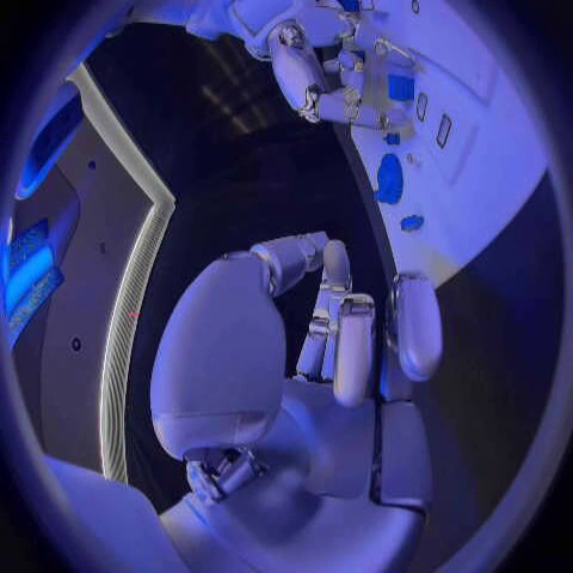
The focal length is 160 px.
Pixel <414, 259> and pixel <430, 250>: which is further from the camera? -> pixel <414, 259>
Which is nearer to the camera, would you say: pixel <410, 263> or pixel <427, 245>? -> pixel <427, 245>
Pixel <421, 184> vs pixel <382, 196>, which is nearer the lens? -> pixel <421, 184>
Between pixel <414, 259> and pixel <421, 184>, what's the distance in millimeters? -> 85
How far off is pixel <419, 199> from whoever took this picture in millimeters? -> 158
